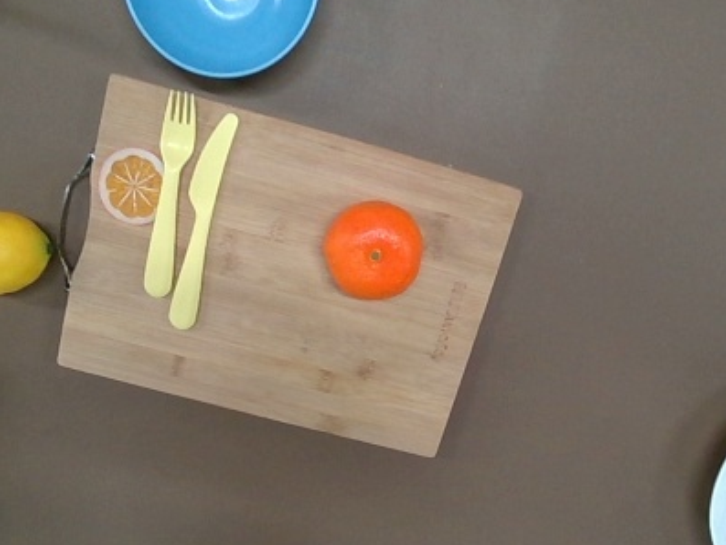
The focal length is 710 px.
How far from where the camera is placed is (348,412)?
59.7cm

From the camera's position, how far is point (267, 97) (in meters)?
0.560

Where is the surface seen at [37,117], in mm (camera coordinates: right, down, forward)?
(-254, -120, 552)

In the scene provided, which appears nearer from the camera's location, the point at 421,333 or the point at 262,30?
the point at 262,30

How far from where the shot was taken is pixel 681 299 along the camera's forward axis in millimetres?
608

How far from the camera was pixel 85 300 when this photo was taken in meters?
0.566

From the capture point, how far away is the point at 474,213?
0.573 meters

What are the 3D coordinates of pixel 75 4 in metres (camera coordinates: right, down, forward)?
(-0.216, -0.201, 0.541)

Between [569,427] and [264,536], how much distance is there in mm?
290

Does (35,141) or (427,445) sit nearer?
(35,141)

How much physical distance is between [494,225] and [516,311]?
0.079 meters

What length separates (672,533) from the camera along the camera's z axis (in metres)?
0.646

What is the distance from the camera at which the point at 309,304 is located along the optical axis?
578mm

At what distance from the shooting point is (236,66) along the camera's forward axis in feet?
1.720

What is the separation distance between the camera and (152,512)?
61.1 cm

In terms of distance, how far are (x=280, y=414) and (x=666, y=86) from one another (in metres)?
0.409

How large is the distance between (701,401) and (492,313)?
0.207 metres

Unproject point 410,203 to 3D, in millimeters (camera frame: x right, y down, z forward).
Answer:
(37, -53, 569)

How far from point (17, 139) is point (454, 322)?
0.377 meters

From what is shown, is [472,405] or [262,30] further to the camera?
[472,405]

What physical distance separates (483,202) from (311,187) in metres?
0.137
